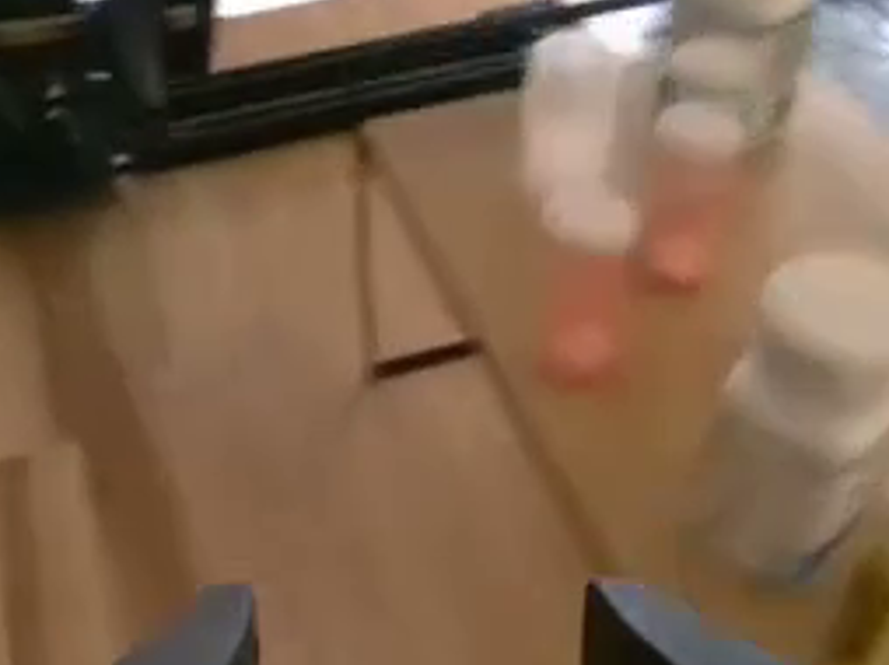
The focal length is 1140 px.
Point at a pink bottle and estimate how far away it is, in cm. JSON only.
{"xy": [694, 173], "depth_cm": 35.9}
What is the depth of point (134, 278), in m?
0.663
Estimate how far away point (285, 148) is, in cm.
74.4
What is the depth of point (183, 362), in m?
0.611
